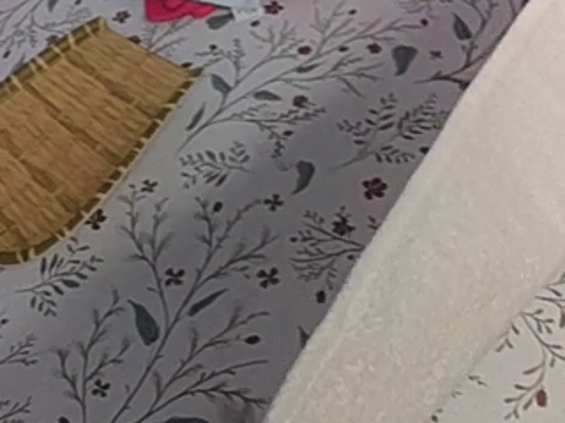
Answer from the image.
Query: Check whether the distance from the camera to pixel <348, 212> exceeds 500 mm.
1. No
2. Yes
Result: 1
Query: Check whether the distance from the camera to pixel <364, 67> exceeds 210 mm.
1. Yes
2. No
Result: 1
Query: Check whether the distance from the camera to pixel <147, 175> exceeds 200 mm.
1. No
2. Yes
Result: 2
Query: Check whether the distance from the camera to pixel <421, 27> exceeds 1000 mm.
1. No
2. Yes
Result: 1
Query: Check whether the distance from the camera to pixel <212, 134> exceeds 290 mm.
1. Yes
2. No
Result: 1
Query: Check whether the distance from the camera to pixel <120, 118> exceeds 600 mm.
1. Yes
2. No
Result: 2
